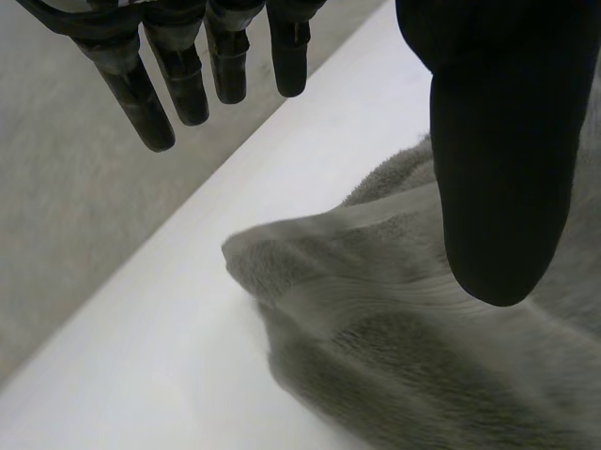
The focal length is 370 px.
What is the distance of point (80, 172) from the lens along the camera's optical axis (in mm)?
600

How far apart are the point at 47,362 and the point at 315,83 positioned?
0.68 metres

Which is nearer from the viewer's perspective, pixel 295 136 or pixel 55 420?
pixel 55 420

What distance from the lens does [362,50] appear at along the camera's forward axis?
2.429ft

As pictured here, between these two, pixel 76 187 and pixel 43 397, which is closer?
pixel 43 397

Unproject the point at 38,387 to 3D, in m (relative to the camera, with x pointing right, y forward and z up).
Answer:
(-0.385, 0.534, -0.234)

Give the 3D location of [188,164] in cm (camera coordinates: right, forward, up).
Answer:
(-21.3, 69.2, 12.0)

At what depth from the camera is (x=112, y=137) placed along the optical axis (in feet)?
2.02

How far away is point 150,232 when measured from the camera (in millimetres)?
678

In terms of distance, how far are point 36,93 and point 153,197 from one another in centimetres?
23.0

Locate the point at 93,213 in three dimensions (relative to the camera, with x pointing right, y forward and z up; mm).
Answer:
(-354, 624, 25)

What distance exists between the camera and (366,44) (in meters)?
0.75

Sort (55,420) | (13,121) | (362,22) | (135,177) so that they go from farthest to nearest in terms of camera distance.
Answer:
(362,22) > (135,177) > (13,121) > (55,420)

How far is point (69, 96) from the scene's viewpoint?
57.1cm

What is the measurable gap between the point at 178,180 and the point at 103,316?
26.8 cm

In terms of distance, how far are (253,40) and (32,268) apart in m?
0.56

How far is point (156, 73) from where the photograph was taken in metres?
0.63

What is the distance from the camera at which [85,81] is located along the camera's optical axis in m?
0.58

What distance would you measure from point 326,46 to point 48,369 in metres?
0.79

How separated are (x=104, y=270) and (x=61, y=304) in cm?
8.6

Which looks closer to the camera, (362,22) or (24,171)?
(24,171)

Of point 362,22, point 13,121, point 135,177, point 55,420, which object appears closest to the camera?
point 55,420

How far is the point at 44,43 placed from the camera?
1.780 feet
